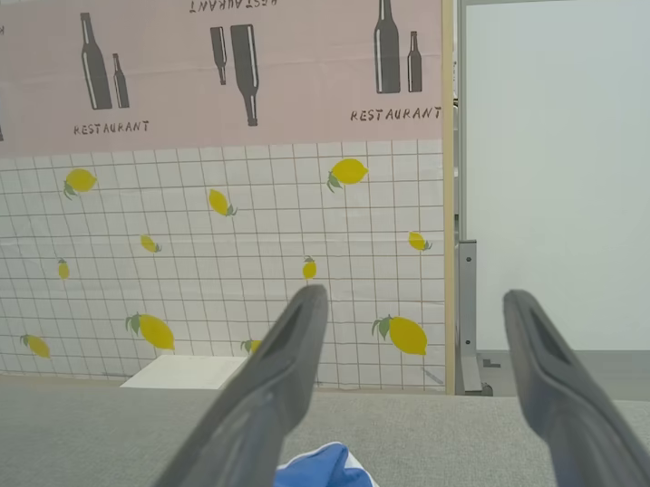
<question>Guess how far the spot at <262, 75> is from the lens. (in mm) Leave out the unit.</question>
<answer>903</answer>
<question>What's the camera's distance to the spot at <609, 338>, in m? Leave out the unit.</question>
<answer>0.995</answer>
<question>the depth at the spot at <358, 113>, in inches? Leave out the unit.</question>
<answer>34.2</answer>
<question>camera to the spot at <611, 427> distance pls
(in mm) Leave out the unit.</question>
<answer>64</answer>
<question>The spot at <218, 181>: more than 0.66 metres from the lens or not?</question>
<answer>Yes.</answer>
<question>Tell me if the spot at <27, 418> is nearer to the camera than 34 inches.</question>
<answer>Yes.</answer>
